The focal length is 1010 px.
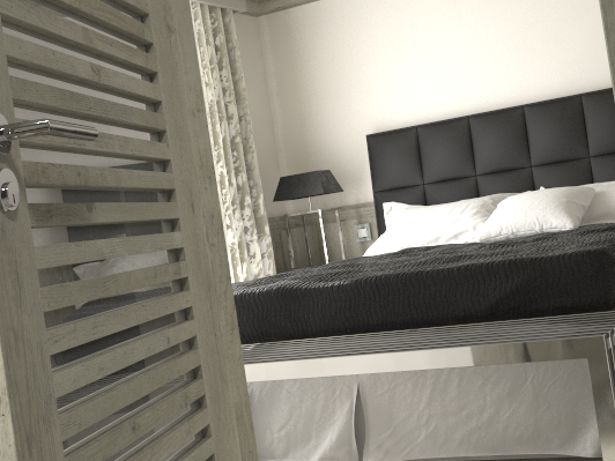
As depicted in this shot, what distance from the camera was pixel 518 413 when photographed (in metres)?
3.86

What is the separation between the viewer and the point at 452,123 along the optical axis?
22.8 ft

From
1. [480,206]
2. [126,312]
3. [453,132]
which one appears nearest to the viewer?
[126,312]

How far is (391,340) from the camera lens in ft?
12.5

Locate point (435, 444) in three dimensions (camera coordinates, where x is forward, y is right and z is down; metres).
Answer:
(4.04, 0.51, 0.85)

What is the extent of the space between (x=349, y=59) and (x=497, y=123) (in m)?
1.30

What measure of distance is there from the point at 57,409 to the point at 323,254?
241 inches

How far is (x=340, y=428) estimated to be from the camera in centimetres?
423

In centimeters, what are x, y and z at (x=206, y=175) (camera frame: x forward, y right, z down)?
(253, -25, -14)

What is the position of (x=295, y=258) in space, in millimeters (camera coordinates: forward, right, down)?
(7786, -88, 211)

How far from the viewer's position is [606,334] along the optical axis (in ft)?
10.3

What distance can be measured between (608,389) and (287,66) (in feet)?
16.5

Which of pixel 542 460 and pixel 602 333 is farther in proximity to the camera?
pixel 542 460

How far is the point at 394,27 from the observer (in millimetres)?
7212

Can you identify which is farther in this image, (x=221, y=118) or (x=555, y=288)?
(x=221, y=118)

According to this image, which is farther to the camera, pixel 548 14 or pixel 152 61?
pixel 548 14

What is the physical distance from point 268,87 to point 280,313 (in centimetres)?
367

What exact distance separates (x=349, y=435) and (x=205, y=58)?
3.49 m

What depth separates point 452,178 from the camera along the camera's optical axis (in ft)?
22.8

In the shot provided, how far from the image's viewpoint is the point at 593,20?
6.48 m

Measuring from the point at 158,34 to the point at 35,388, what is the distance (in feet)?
3.48

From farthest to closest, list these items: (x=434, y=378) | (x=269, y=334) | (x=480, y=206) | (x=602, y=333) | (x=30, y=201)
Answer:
(x=480, y=206) > (x=269, y=334) > (x=434, y=378) > (x=602, y=333) > (x=30, y=201)

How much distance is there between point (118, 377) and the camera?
6.09 feet
